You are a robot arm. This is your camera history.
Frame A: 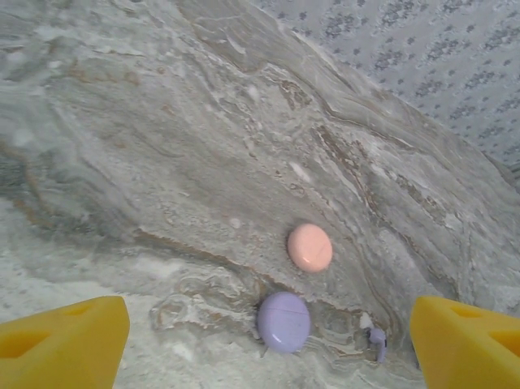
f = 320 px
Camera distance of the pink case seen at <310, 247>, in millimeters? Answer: 312
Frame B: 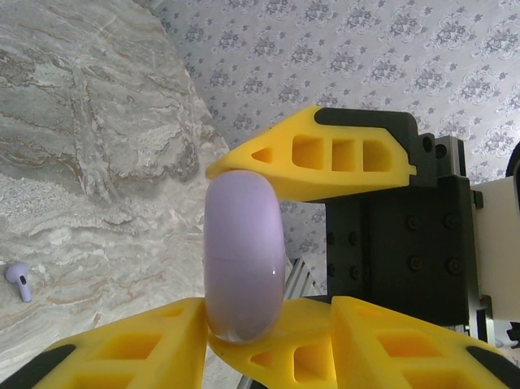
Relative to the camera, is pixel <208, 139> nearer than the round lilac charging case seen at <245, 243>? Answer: No
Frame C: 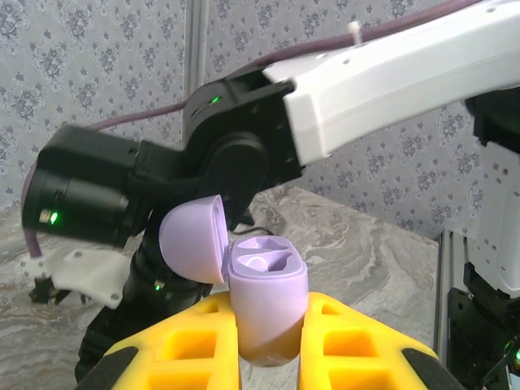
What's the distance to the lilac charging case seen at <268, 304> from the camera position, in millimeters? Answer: 73
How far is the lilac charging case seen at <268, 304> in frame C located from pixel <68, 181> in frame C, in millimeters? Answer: 160
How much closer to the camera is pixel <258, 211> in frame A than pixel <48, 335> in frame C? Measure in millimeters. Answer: 54
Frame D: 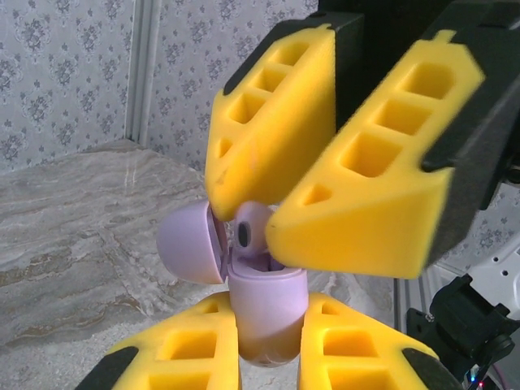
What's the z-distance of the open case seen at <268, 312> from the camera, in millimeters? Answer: 74
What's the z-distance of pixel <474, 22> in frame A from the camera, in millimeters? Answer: 492
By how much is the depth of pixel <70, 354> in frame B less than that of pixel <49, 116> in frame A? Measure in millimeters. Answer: 186
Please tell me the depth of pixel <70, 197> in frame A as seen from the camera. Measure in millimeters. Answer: 232
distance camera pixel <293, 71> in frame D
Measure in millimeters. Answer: 93
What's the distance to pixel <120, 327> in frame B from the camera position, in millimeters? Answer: 69
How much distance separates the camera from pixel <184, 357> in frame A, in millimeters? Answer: 232
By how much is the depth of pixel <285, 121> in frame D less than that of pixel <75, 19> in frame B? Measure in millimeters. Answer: 367
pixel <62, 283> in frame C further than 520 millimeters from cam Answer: No
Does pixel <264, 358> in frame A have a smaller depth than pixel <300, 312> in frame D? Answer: No
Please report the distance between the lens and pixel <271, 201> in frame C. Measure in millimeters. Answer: 717
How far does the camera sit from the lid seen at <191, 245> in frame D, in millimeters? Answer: 76
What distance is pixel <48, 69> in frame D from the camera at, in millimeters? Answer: 584
